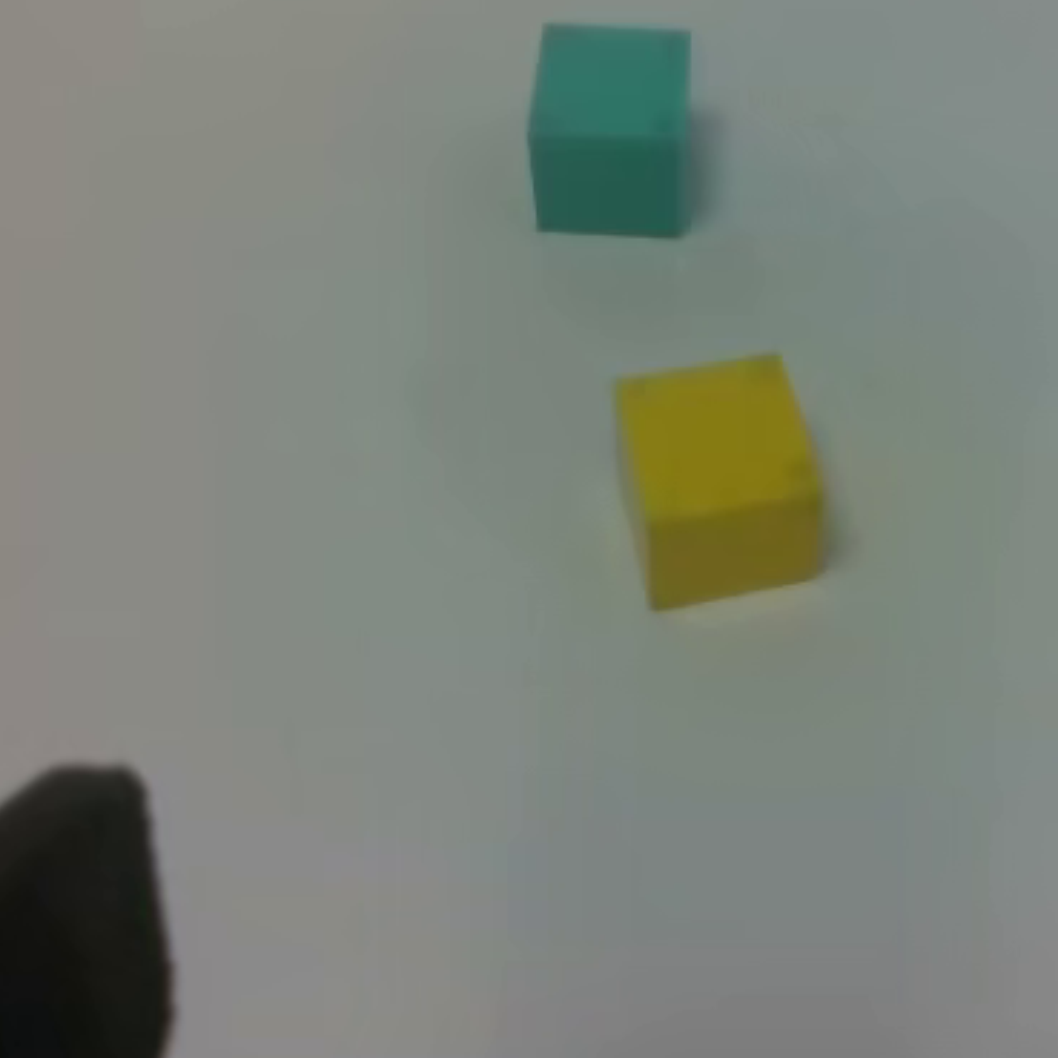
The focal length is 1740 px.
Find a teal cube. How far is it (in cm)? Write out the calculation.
Location: (612, 104)
Opposite edges: (606, 232), (610, 26)
Size in pixels = sqrt((610 - 606)^2 + (232 - 26)^2) = 206 px
Real size ≈ 5.8 cm
Depth = focal length * real size / size in pixels = 1740 * 5.8 / 206 = 49.0 cm
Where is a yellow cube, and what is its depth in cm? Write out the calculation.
Location: (726, 494)
Opposite edges: (699, 367), (744, 592)
Size in pixels = sqrt((744 - 699)^2 + (592 - 367)^2) = 229 px
Real size ≈ 5.5 cm
Depth = focal length * real size / size in pixels = 1740 * 5.5 / 229 = 41.8 cm
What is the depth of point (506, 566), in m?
0.426
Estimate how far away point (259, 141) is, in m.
0.519
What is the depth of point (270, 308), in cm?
47.8
